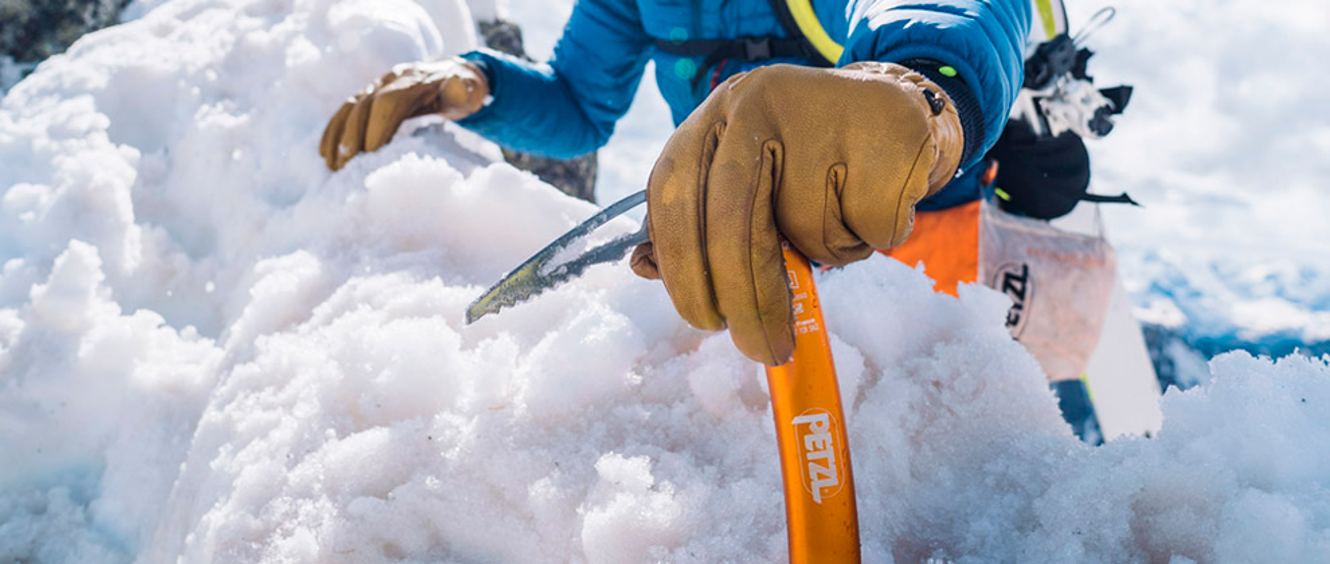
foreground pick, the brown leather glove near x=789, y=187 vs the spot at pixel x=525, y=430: the brown leather glove near x=789, y=187
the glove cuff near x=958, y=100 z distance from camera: 0.500 metres
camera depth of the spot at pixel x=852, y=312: 0.575 metres
